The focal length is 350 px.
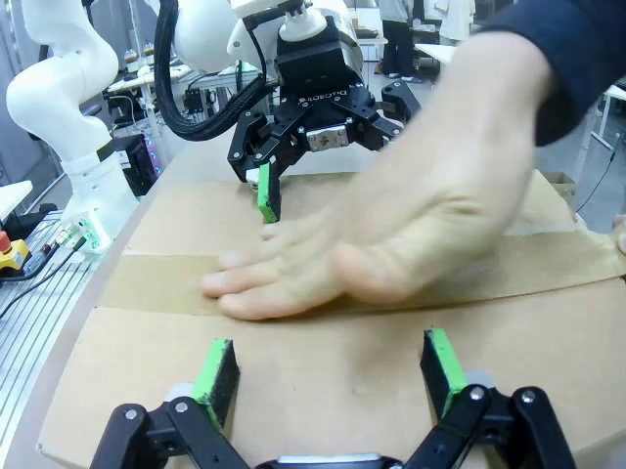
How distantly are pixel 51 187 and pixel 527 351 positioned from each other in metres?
4.058

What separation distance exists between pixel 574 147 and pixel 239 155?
3.398 metres

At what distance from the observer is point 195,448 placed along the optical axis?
82 millimetres

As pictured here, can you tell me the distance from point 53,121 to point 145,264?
46.4cm

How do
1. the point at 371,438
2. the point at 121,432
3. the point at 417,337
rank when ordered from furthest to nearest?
the point at 417,337, the point at 371,438, the point at 121,432

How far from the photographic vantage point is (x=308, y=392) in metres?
0.137

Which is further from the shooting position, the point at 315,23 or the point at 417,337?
the point at 315,23

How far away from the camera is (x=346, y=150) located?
56.5 cm

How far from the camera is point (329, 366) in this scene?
0.145 metres

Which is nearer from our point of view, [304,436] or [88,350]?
[304,436]

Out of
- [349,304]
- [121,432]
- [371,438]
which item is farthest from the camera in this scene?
[349,304]

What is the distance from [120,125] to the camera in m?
2.981

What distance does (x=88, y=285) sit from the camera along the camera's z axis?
35.5cm

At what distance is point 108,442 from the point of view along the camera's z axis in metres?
0.078

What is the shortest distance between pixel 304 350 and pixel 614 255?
21.8 centimetres

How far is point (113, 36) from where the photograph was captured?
3.492 m

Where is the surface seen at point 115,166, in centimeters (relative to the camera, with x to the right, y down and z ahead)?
(-38.2, -14.7, 59.9)

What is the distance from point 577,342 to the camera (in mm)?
135

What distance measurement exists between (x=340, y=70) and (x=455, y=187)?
0.175 metres

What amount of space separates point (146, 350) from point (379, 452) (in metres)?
0.116

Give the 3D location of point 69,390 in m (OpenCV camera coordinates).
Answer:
(-0.120, 0.073, 0.133)

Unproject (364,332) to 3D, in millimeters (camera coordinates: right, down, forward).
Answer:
(24, 42, 162)
